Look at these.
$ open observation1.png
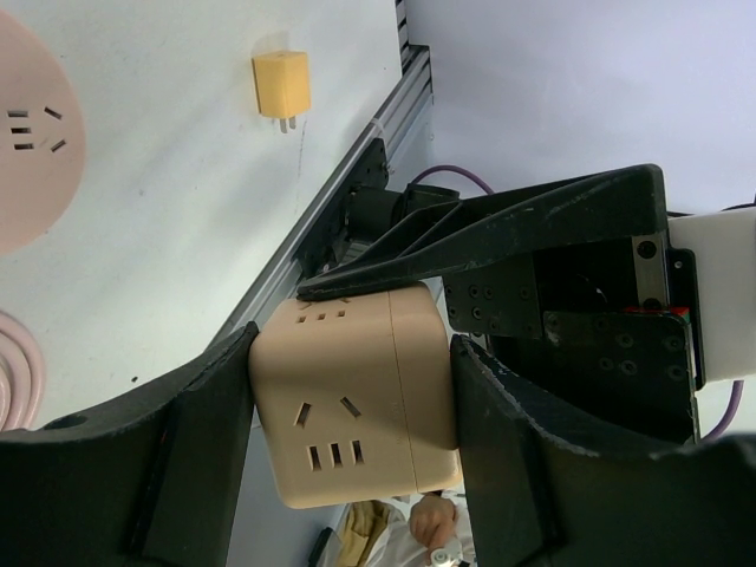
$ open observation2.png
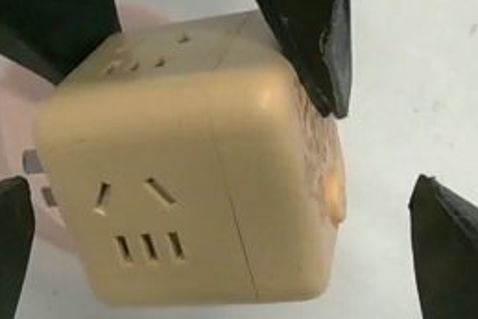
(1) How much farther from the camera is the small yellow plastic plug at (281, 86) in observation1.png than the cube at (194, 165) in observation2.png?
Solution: 19.3cm
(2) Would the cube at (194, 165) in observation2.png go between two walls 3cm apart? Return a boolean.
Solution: false
